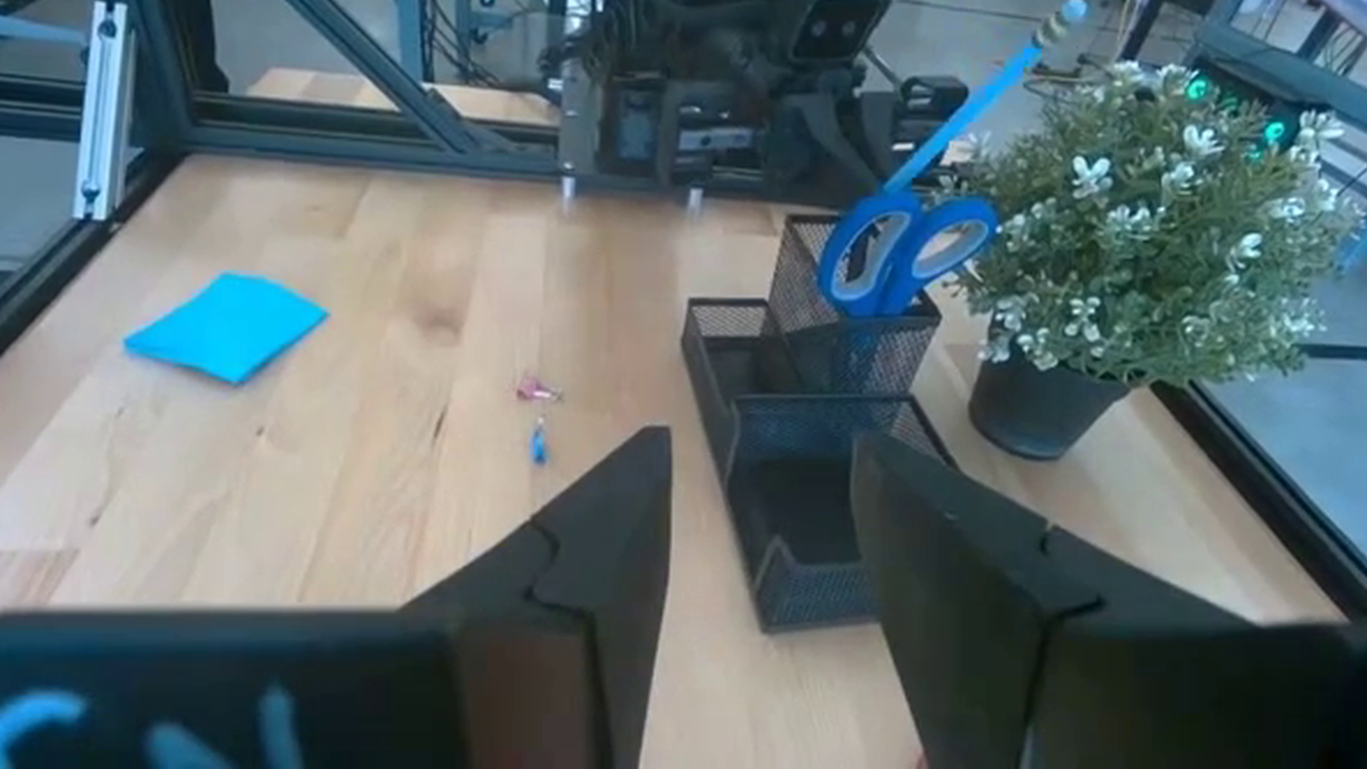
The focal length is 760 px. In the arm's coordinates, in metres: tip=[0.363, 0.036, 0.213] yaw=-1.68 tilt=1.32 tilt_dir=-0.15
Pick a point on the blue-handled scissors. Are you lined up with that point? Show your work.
Blue-handled scissors: at (878, 294)
Where the gripper would land, going straight down: below the image
Gap right in the image ~ 0.095 m
Gap up in the image ~ 0.228 m
Image right, in the arm's axes = (cos(yaw), sin(yaw)) = (cos(-1.68), sin(-1.68)) = (-0.109, -0.994)
Image up, in the arm's axes = (-sin(yaw), cos(yaw)) = (0.994, -0.109)
Move = gap right * image right + gap up * image up = 0.095 * (-0.109, -0.994) + 0.228 * (0.994, -0.109) = (0.216, -0.119) m
Target = tip + move = (0.363, 0.036) + (0.216, -0.119) = (0.579, -0.083) m
Length of the move = sqrt(0.216**2 + (-0.119)**2) = 0.247 m
Lined up (within 0.02 m)? 0.247 >= 0.02, so no
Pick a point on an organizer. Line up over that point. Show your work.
Organizer: at (786, 426)
Where the gripper would land, going straight down: below the image
Gap right in the image ~ 0.069 m
Gap up in the image ~ 0.227 m
Image right, in the arm's axes = (cos(yaw), sin(yaw)) = (cos(-1.68), sin(-1.68)) = (-0.109, -0.994)
Image up, in the arm's axes = (-sin(yaw), cos(yaw)) = (0.994, -0.109)
Move = gap right * image right + gap up * image up = 0.069 * (-0.109, -0.994) + 0.227 * (0.994, -0.109) = (0.218, -0.093) m
Target = tip + move = (0.363, 0.036) + (0.218, -0.093) = (0.581, -0.057) m
Length of the move = sqrt(0.218**2 + (-0.093)**2) = 0.237 m
Lined up to begin with (within 0.02 m)? 0.237 >= 0.02, so no
